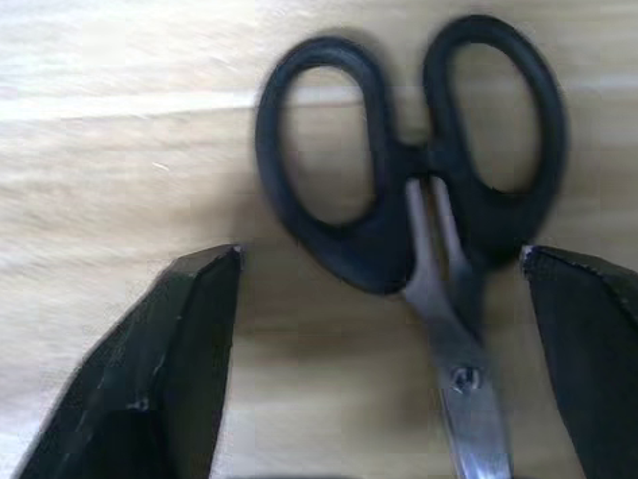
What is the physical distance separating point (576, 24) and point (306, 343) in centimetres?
9.8

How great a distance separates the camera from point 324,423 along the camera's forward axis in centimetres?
10.7

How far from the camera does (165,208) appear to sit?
0.363ft

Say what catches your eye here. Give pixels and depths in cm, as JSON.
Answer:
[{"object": "scissors", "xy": [416, 182], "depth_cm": 11.0}]

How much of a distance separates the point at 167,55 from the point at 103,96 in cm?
1.6

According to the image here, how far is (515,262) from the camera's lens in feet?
0.369

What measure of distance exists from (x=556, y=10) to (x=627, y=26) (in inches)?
0.75

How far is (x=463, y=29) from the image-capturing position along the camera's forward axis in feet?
0.375

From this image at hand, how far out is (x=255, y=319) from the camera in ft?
0.357

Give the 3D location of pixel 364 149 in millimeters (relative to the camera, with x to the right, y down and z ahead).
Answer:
(10, -20, 114)

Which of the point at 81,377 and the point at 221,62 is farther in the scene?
the point at 221,62

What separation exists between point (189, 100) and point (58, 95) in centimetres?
2.7

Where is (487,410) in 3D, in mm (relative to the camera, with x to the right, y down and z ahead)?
(34, 34, 104)

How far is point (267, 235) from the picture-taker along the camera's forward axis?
0.111 meters

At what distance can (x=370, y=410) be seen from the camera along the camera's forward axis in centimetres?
10.8

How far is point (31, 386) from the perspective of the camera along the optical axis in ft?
0.349

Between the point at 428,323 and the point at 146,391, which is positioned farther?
the point at 428,323
